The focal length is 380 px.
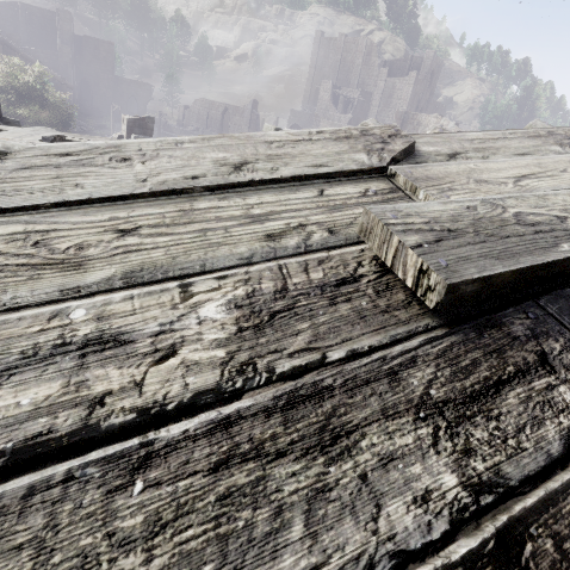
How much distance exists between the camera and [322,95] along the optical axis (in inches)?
2339

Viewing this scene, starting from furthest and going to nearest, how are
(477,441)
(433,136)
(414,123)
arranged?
(414,123)
(433,136)
(477,441)

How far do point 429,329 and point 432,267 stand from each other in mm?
250

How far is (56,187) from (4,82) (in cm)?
3058

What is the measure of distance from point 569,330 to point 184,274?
1.64 m

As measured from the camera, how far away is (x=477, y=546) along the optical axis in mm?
930

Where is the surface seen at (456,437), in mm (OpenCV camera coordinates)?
(534, 473, 1147)

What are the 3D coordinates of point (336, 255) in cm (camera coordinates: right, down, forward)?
(25, -14, 177)

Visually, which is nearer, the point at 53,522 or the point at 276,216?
the point at 53,522

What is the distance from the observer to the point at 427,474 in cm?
105

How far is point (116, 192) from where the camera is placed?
188 cm

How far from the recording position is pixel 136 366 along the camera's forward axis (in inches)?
48.3

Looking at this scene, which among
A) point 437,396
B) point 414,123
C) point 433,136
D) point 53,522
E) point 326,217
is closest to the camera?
point 53,522

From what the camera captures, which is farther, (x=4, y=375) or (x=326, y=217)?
(x=326, y=217)

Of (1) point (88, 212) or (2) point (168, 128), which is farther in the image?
(2) point (168, 128)

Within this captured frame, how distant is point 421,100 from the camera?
64.0m

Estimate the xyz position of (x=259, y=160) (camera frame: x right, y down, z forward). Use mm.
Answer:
(-145, -736, 2279)

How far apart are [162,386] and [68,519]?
38 cm

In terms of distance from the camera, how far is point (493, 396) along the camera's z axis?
1270 millimetres

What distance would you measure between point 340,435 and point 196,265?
35.3 inches

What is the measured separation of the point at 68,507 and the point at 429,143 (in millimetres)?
3131

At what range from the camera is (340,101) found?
63626 mm

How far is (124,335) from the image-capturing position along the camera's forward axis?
1.31 meters
